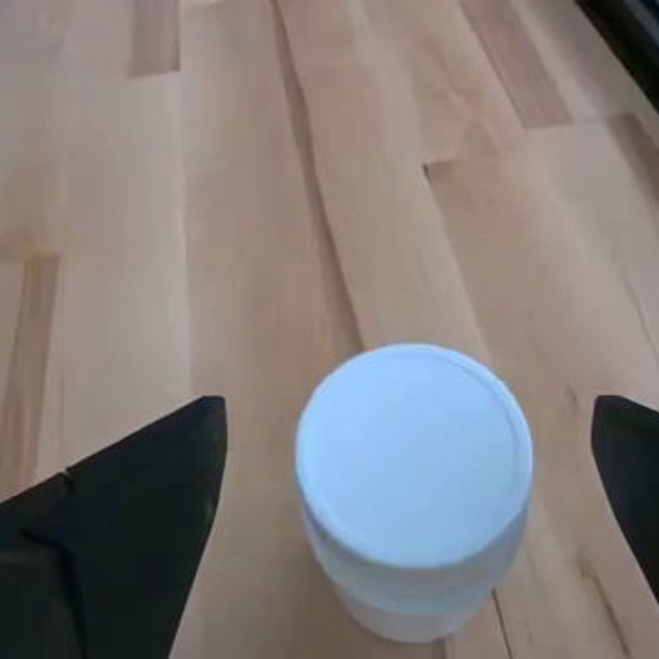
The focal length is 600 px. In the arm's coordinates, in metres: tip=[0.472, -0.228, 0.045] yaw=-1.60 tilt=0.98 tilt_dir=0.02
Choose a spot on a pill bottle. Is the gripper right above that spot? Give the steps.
Pill bottle: pixel (414, 480)
Spot straight below the gripper: (424, 429)
Gap right in the picture ≈ -0.003 m
Gap up in the picture ≈ -0.016 m
Picture right, in the arm's axes = (cos(yaw), sin(yaw)) = (cos(-1.60), sin(-1.60)) = (-0.029, -1.000)
Picture up, in the arm's axes = (-sin(yaw), cos(yaw)) = (1.000, -0.029)
Move = gap right × picture right + gap up × picture up = -0.003 × (-0.029, -1.000) + (-0.016) × (1.000, -0.029) = (-0.016, 0.003) m
Target = tip + move = (0.472, -0.228) + (-0.016, 0.003) = (0.456, -0.225) m
Distance to move = √((-0.016)² + 0.003²) = 0.016 m
Lined up (within 0.02 m)? 0.016 < 0.02, so yes
